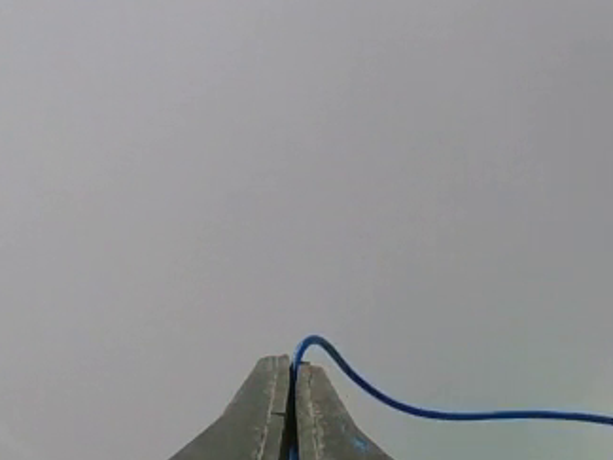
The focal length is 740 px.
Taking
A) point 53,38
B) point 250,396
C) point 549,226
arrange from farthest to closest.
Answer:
point 549,226, point 53,38, point 250,396

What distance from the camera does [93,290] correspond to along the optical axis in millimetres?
692

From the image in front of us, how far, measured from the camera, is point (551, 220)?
85.7 centimetres

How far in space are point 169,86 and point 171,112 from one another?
2.6 centimetres

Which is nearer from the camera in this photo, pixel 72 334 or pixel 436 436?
pixel 72 334

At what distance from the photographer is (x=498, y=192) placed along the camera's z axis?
2.751 ft

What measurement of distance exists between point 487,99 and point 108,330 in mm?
480

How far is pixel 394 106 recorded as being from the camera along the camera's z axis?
0.805 metres

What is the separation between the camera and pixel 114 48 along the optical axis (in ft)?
2.352

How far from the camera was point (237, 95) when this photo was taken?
2.466ft

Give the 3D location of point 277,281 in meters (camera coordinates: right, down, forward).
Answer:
(-0.030, 0.052, 0.749)

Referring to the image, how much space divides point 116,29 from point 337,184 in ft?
0.865

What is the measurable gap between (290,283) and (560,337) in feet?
1.088

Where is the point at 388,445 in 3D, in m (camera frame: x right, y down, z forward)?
(0.087, 0.228, 0.771)

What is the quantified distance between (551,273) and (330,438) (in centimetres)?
80.3

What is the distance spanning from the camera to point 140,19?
727mm

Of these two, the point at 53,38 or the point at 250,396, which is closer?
the point at 250,396

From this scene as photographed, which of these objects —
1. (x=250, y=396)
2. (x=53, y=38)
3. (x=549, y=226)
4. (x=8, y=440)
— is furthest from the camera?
(x=549, y=226)

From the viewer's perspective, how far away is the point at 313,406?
113mm

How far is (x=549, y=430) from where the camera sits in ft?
2.735

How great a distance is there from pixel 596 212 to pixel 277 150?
1.294ft

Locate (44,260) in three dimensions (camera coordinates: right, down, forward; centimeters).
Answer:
(-24.1, 2.8, 68.1)

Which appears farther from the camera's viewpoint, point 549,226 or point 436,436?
point 549,226
